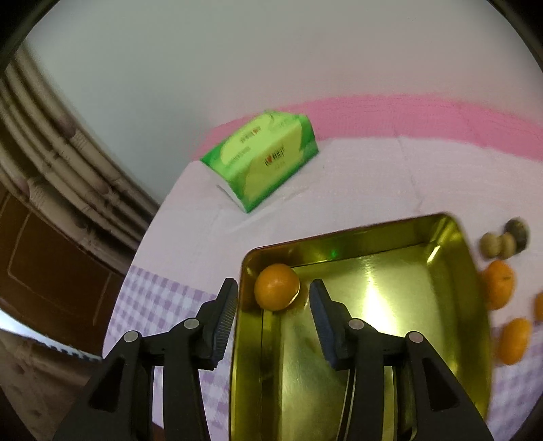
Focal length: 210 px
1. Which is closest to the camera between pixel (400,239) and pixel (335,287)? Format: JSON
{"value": "pixel (400,239)"}
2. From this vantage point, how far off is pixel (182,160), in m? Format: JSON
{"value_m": 0.649}
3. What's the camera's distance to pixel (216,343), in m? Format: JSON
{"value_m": 0.072}
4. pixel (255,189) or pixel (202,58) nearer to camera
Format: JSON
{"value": "pixel (255,189)"}
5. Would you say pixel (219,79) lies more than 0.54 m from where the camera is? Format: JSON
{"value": false}
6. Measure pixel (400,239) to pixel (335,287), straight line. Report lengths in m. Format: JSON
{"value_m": 0.070}
